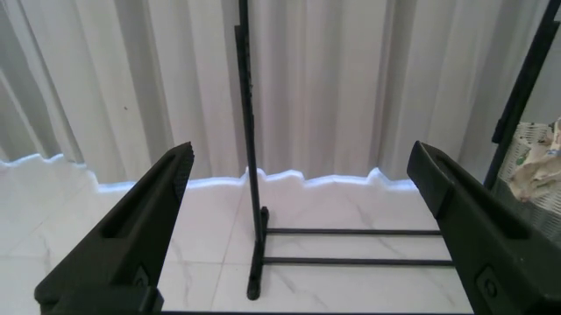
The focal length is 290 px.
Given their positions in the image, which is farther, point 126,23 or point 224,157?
point 224,157

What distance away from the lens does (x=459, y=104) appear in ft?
3.761

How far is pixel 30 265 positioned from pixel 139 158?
56.5 centimetres

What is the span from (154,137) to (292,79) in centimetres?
71.6

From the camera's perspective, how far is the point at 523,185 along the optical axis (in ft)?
2.252

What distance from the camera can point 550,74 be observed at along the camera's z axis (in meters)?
1.094

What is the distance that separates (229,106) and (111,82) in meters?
0.506

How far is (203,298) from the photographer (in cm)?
86.7

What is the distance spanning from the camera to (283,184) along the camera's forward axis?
1364 millimetres

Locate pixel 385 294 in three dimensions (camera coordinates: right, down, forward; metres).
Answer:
(0.331, 0.415, 0.870)

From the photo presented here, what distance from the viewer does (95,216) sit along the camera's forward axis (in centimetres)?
120.0

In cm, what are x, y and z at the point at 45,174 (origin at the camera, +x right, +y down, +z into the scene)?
(-120.2, 7.3, 144.8)

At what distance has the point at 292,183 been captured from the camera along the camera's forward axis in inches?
53.84

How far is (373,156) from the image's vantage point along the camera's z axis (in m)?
1.319

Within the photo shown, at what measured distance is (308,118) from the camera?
1.224m

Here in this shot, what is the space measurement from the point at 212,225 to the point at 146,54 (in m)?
0.762

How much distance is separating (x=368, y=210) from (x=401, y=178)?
0.259 meters

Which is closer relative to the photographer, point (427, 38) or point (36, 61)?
point (427, 38)

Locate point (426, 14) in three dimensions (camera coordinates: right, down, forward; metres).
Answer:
(0.543, -0.535, 1.023)

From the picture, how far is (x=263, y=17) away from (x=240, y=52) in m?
0.500
